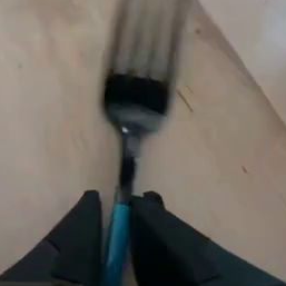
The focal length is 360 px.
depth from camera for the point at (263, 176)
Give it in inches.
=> Roughly 4.4 in from the viewpoint.
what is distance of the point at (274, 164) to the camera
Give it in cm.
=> It's 11.5 cm away.
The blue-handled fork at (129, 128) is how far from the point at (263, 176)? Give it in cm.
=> It's about 4.1 cm.
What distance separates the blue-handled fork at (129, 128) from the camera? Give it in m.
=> Approximately 0.106 m.
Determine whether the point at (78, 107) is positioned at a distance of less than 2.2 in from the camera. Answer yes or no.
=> No.
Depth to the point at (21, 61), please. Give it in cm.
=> That's 11.4 cm.
